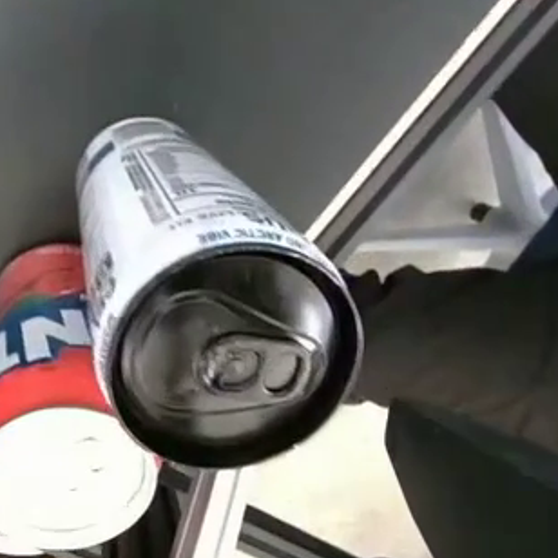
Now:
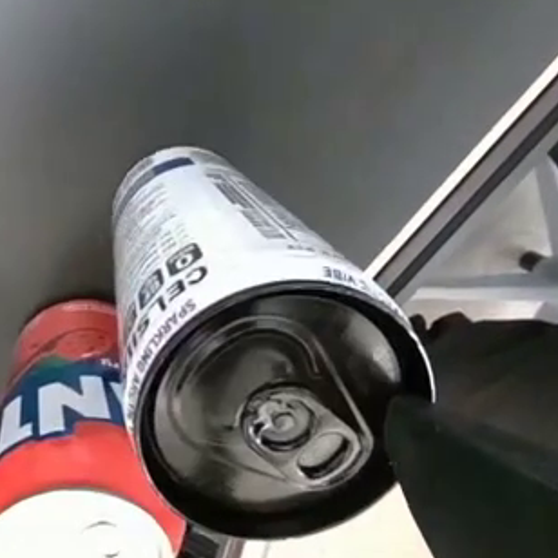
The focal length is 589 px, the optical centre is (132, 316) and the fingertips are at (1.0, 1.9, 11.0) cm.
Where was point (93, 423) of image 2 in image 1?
[76, 349]
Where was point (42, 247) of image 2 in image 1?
[15, 195]
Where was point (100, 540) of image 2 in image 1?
[87, 455]
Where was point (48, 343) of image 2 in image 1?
[27, 283]
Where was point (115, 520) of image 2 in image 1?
[100, 436]
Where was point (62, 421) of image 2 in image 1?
[47, 348]
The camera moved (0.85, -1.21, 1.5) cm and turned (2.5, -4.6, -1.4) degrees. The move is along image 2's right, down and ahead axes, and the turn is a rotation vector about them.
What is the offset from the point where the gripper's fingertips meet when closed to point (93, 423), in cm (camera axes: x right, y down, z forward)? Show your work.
Match in image 1: (76, 349)
Lens distortion: small
With the camera's turn undone = (76, 349) rotated by (-2.5, 4.6, 1.4) degrees = (122, 374)
Disparity in y = 374 - 423 = -49 px
Pixels from centre = 374 - 316 = 58 px
Depth = (focal length * move down - pixels from centre * move ahead) / disparity = (589 * (-1.21) - 58 * 1.5) / (-49) = (-712.69 - 87) / (-49) = -799.69 / (-49) = 16.3 cm
Right of the camera = (x - centre x) * depth / focal length = (93 - 132) * 16.3 / 589 = -1.1 cm
Down from the camera = (y - centre y) * depth / focal length = (423 - 316) * 16.3 / 589 = 3.0 cm
Offset = (right, down, depth) - fingertips = (-1.1, 3.0, 16.3) - (1.0, 1.9, 11.0) = (-2.1, 1.1, 5.3) cm
Between the fingers? no
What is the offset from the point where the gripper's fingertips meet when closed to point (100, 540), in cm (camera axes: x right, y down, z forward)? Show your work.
Match in image 1: (87, 455)
Lens distortion: small
With the camera's turn undone = (87, 455) rotated by (-2.5, 4.6, 1.4) degrees = (130, 481)
Disparity in y = 481 - 540 = -59 px
Pixels from centre = 481 - 316 = 165 px
Depth = (focal length * move down - pixels from centre * move ahead) / disparity = (589 * (-1.21) - 165 * 1.5) / (-59) = (-712.69 - 247.5) / (-59) = -960.19 / (-59) = 16.3 cm
Right of the camera = (x - centre x) * depth / focal length = (100 - 132) * 16.3 / 589 = -0.9 cm
Down from the camera = (y - centre y) * depth / focal length = (540 - 316) * 16.3 / 589 = 6.2 cm
Offset = (right, down, depth) - fingertips = (-0.9, 6.2, 16.3) - (1.0, 1.9, 11.0) = (-1.9, 4.3, 5.3) cm
Between the fingers? no
